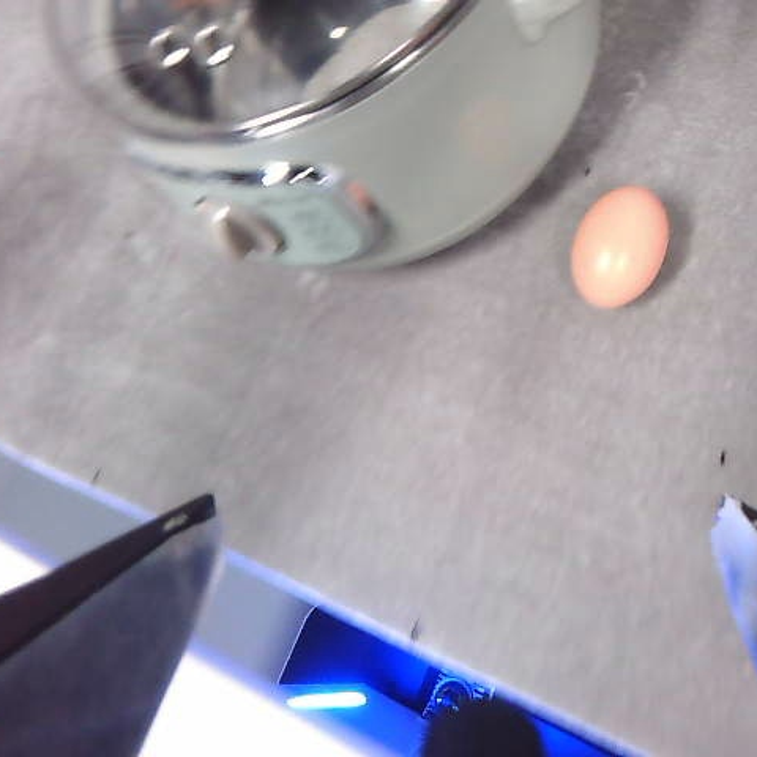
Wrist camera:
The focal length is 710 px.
[INFO] claw tip to the egg distance: 21.9 cm
[INFO] the lid vertical offset from gripper line, gripper frame: up by 8.4 cm
[INFO] jaw tips to the lid forward along the gripper's pointing direction: 19.1 cm
[INFO] side shift to align with the lid: left by 11.4 cm
